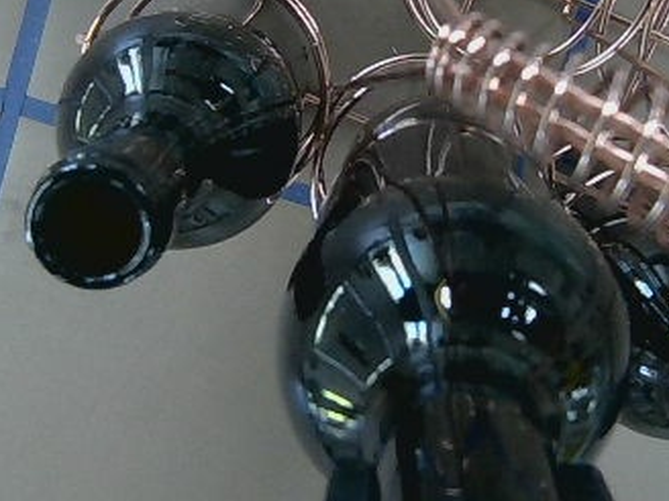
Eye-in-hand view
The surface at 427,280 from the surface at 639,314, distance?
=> 14.0 cm.
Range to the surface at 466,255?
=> 17.5 cm.
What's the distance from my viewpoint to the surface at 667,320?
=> 28.3 cm.
